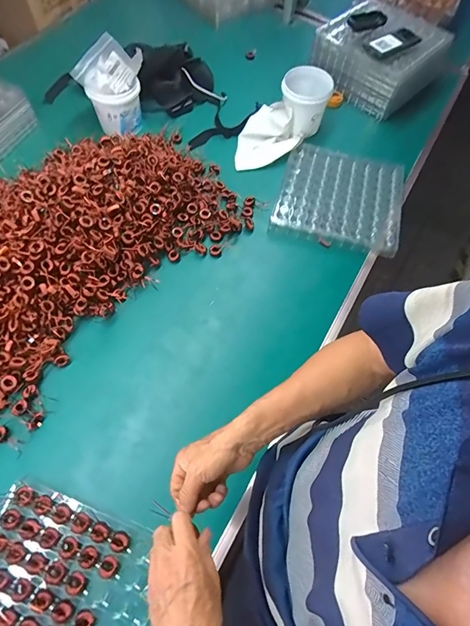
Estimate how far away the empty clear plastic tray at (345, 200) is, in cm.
86.1
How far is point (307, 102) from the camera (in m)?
0.858
